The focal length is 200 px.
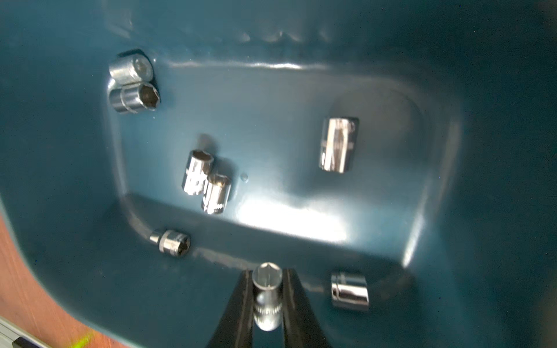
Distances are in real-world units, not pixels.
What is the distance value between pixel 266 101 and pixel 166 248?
0.423ft

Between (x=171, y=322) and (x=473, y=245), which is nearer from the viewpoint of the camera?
(x=473, y=245)

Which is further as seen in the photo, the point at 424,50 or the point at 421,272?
the point at 421,272

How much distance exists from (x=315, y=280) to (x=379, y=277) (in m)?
0.041

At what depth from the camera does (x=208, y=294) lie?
0.443 ft

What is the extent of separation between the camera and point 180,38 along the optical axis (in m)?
0.110

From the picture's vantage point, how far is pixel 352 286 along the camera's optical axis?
12.0 centimetres

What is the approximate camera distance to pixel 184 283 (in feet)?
0.462

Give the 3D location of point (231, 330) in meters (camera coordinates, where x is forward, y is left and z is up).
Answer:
(0.063, 0.013, -0.048)

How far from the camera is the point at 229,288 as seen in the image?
0.459ft

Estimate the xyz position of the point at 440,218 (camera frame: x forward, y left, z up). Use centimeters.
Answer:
(10.2, -8.9, -2.3)

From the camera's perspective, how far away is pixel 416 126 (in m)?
0.098

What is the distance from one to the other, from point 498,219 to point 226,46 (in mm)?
143

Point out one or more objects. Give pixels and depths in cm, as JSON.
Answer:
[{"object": "storage box", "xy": [482, 150], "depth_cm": 8.4}]

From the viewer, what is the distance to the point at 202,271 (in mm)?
151

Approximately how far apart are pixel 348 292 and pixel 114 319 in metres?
0.143

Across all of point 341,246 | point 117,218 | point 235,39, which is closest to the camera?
point 235,39

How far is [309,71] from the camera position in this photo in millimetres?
104
